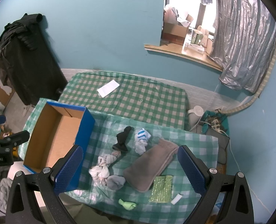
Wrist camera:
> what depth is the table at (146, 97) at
94.9 cm
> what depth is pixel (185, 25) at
62.0 cm
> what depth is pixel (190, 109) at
117.9 cm
